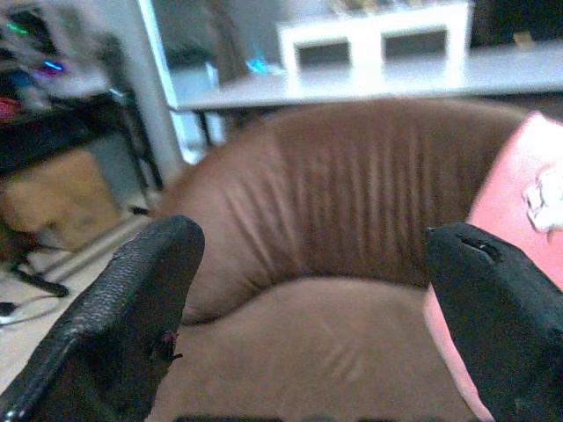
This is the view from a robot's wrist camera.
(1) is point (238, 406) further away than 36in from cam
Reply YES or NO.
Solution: NO.
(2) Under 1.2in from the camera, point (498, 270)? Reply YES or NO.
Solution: NO.
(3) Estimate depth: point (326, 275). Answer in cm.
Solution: 82.3cm.
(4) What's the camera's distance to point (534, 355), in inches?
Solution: 2.5in.
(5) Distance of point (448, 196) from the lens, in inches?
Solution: 26.5in.
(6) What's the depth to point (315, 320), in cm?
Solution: 68.1cm.
